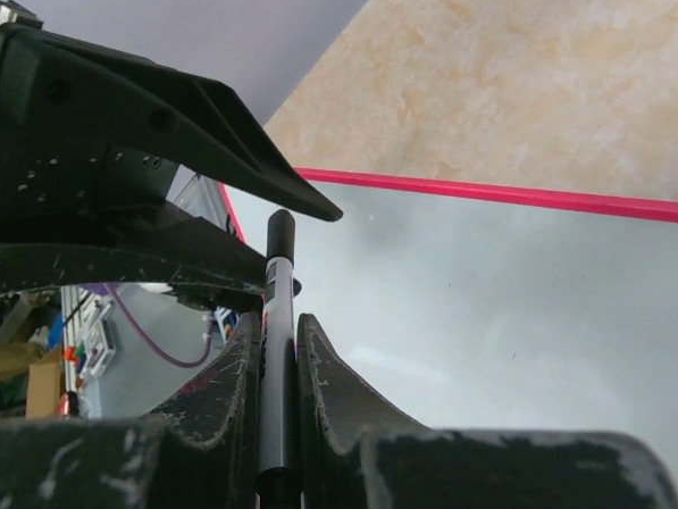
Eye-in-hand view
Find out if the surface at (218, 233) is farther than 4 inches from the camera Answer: yep
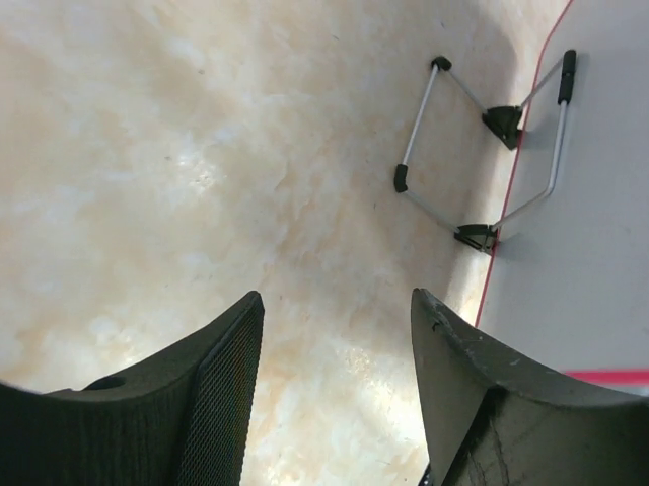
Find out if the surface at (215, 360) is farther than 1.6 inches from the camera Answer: yep
